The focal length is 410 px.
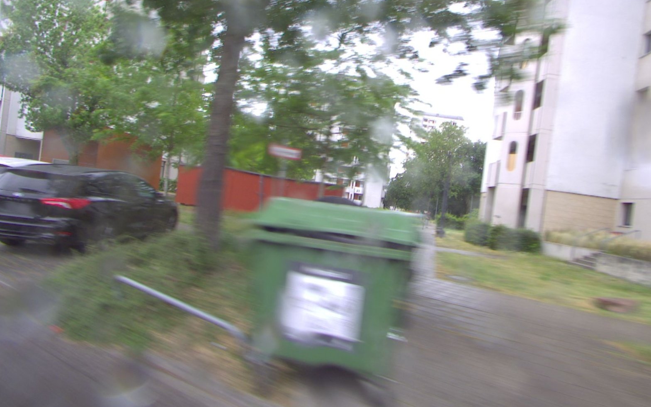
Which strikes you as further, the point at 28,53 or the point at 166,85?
the point at 28,53

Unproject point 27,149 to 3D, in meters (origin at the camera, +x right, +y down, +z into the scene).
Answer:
(-27.75, -4.90, 39.92)

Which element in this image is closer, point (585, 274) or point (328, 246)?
point (328, 246)

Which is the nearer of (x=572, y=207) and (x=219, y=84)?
(x=219, y=84)

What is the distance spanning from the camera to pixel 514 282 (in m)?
9.25

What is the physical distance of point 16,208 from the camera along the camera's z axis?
21.8 ft

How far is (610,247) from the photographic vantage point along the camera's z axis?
46.7 ft

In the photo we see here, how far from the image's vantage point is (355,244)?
114 inches

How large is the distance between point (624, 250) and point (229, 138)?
45.3 feet

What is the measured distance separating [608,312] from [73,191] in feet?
31.2

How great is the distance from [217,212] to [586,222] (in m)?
19.7

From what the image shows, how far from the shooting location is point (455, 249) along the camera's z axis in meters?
16.7

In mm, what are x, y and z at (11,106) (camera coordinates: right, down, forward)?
(-27485, -8137, 37570)

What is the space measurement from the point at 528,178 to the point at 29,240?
20.3 m

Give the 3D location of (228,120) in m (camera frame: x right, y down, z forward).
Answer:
(-1.38, -1.14, 5.97)

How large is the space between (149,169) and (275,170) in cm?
1906

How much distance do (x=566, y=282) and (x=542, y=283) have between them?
5.46ft

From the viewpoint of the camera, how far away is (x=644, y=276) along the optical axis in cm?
1214

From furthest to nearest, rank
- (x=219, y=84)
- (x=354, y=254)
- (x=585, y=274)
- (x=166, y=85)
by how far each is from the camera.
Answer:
(x=166, y=85) > (x=585, y=274) > (x=219, y=84) > (x=354, y=254)

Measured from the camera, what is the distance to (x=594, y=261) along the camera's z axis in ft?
51.8

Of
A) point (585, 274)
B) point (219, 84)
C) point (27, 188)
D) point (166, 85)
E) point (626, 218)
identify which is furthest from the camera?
point (626, 218)

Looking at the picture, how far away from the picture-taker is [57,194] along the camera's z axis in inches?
269

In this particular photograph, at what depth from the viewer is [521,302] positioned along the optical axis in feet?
24.1
